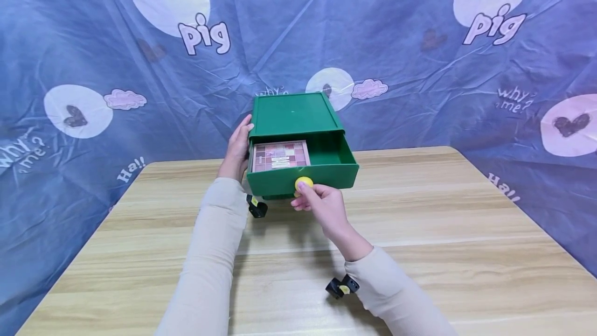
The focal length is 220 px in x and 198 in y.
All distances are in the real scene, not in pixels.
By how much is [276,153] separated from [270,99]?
197 mm

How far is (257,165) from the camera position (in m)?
0.399

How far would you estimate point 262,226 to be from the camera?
0.499m

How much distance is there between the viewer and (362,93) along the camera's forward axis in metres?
0.575

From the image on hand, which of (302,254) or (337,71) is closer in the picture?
(302,254)

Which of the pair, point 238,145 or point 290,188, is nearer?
point 290,188

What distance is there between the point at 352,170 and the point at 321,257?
21.8 cm

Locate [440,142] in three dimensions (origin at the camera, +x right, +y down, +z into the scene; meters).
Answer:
(0.473, -0.092, 0.695)

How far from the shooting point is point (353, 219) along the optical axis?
0.511 meters

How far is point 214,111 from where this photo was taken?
0.583m

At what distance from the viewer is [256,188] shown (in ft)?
1.226

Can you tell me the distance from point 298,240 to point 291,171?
20.5 cm

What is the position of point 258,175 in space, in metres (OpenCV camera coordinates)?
(-0.057, 0.014, 0.352)

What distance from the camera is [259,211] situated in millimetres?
405

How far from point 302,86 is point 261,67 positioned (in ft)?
0.374

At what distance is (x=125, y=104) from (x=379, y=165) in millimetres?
708

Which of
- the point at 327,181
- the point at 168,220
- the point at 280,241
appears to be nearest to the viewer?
the point at 327,181

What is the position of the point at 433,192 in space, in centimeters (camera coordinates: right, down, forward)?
(36.0, 6.8, 55.6)

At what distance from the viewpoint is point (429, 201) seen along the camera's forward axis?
0.533m

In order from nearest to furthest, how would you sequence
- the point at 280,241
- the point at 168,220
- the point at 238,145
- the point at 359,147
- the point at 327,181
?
1. the point at 327,181
2. the point at 238,145
3. the point at 280,241
4. the point at 168,220
5. the point at 359,147

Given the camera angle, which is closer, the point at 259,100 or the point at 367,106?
the point at 259,100

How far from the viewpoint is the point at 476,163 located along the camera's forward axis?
2.011 ft

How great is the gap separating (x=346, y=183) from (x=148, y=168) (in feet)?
2.038
